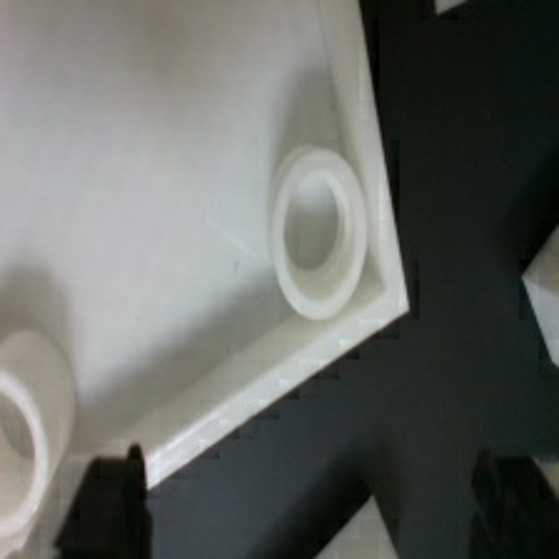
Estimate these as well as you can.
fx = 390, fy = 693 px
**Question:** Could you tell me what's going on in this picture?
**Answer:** A shallow, pale tray with a raised rim sits at an angle, with two round, hollow ring-like pieces standing in it. A few light, angular pieces are partly visible around the edges of the view. Two dark gripper tips poke in along the bottom.

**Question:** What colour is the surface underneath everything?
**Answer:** Very dark grey, almost black

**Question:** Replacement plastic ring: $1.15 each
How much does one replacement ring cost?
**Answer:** One replacement ring costs $1.15.

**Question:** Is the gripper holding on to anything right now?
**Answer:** No, it doesn't appear to be holding anything

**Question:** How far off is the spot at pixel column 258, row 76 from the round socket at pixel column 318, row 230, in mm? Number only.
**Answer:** 41

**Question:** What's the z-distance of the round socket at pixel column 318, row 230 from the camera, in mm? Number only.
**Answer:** 158

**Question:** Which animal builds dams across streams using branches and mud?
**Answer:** Beavers build dams across streams using branches and mud.

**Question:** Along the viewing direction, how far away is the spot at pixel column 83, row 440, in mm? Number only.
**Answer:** 157

